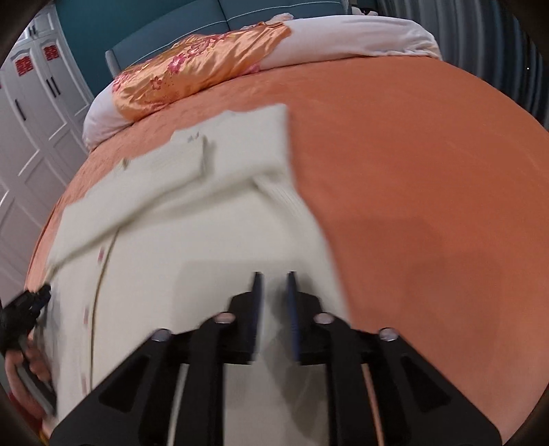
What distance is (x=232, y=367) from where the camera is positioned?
0.337ft

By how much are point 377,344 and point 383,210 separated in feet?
0.367

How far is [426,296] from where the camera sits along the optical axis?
10.1 cm

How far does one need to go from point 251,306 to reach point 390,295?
84 mm

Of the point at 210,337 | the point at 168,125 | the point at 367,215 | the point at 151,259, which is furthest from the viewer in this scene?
the point at 168,125

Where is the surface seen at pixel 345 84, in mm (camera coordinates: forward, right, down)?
(337, 141, -277)

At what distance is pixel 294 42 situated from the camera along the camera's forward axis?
47.9cm

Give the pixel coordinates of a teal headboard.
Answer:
(171, 24)

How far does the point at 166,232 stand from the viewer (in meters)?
0.189

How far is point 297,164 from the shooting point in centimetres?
20.6

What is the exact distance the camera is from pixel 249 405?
0.287 ft

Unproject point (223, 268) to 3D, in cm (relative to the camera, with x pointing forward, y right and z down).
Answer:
(14.8, -3.6, 3.2)

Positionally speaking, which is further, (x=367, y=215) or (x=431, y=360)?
(x=367, y=215)

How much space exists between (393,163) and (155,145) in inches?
16.88

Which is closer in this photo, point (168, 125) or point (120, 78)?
point (168, 125)

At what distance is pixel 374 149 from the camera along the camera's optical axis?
19.5cm

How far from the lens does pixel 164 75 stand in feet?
1.801

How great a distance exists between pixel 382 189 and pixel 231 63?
26.02 inches
